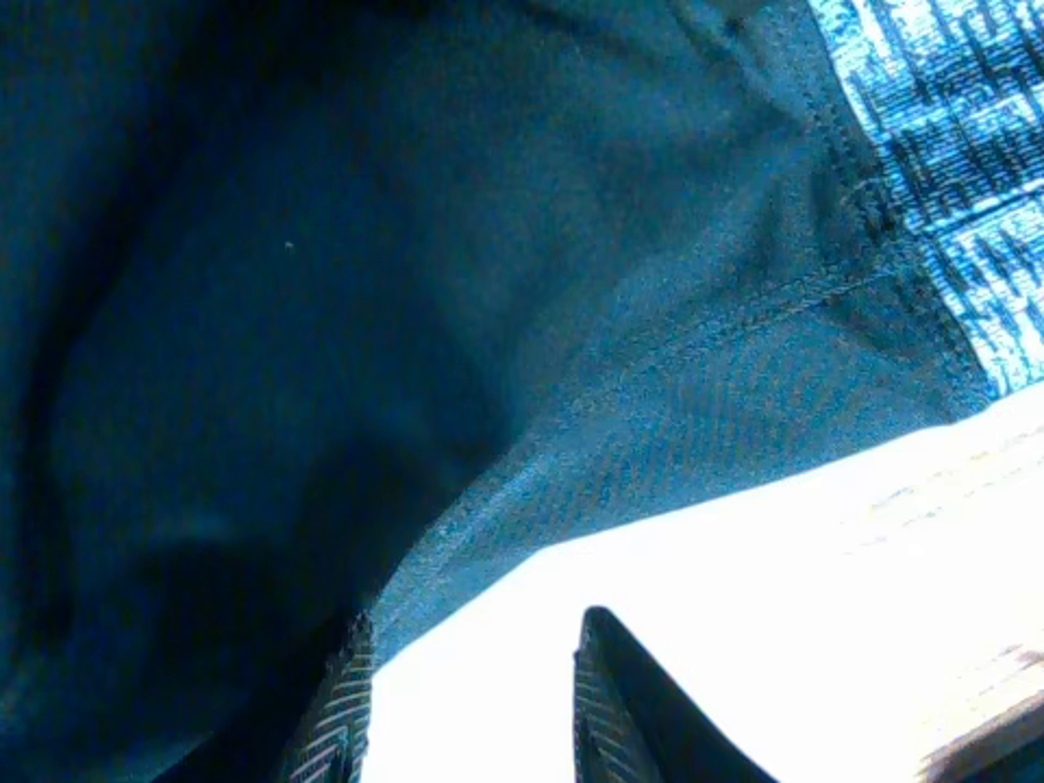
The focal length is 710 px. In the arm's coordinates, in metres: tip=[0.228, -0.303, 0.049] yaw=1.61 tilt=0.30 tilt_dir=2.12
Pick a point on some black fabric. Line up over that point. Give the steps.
Black fabric: pixel (290, 294)
Going straight down, the gripper lands at: (397, 495)
Offset right in the image ~ -0.017 m
Offset up in the image ~ 0.040 m
Image right, in the arm's axes = (cos(yaw), sin(yaw)) = (cos(1.61), sin(1.61)) = (-0.039, 0.999)
Image up, in the arm's axes = (-sin(yaw), cos(yaw)) = (-0.999, -0.039)
Move = offset right * image right + offset up * image up = -0.017 * (-0.039, 0.999) + 0.040 * (-0.999, -0.039) = (-0.039, -0.019) m
New position = tip + move = (0.228, -0.303) + (-0.039, -0.019) = (0.189, -0.322) m
Distance to move = sqrt((-0.039)**2 + (-0.019)**2) = 0.043 m
Lined up before the move (within 0.02 m)? 0.043 >= 0.02, so no
